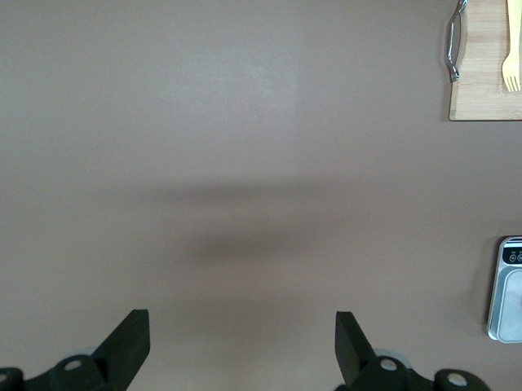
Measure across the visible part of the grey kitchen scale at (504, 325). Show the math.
Real size ≈ 19.2 cm
Opposite edges: (505, 239), (505, 342)
Size in pixels = 342 − 239 = 103 px
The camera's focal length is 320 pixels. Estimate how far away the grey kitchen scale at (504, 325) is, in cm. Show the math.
Distance from the camera = focal length × real size ÷ size in pixels = 320 × 19.2 ÷ 103 = 59.7 cm
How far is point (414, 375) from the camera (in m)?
0.11
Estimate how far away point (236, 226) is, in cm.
52.6
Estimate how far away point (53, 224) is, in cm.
50.6
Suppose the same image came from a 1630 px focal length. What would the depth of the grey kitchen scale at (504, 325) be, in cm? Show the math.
Distance from the camera = focal length × real size ÷ size in pixels = 1630 × 19.2 ÷ 103 = 303.8 cm
